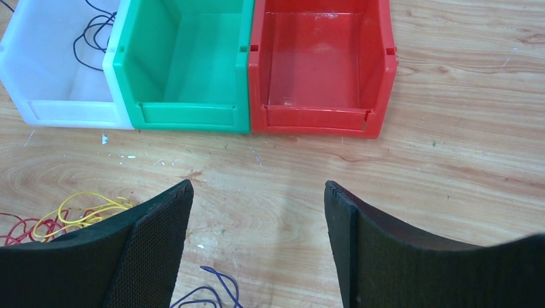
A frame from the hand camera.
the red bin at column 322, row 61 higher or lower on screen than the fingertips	Higher.
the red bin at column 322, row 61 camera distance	31.6 cm.
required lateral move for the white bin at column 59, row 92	Left.
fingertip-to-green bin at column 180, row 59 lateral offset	10.2 cm left.
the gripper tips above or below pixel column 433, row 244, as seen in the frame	Above.
